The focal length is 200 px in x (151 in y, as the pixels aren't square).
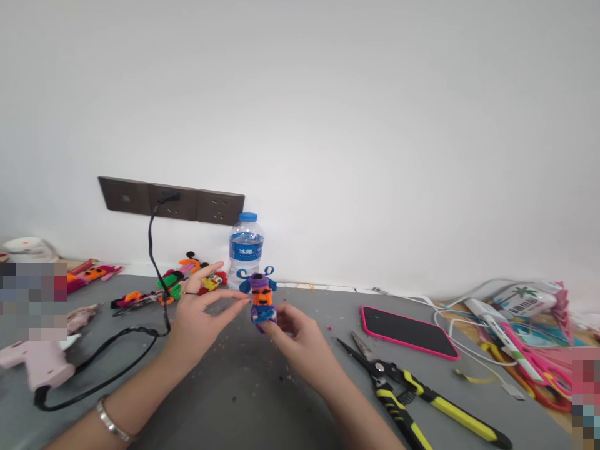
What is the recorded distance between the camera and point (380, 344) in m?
0.365

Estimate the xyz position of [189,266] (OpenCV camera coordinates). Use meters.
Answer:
(-0.242, 0.122, 0.388)

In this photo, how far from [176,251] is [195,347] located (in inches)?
10.46

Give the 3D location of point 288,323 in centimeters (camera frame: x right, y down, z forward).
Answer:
(-2.1, 20.3, 30.1)

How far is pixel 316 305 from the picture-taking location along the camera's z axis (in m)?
0.418

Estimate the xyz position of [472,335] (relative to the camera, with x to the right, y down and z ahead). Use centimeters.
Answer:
(33.7, 29.6, 46.0)

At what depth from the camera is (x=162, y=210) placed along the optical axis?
0.324 metres

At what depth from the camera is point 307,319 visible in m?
0.263

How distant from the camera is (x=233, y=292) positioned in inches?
10.00

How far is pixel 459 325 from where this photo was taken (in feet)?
1.541

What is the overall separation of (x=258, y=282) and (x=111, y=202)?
328 millimetres

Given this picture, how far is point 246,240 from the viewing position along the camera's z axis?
34.0 cm

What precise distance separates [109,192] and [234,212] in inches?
8.86

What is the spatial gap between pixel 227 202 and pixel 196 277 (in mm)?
172

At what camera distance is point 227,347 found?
0.282 m

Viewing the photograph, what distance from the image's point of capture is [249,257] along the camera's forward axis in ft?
1.145
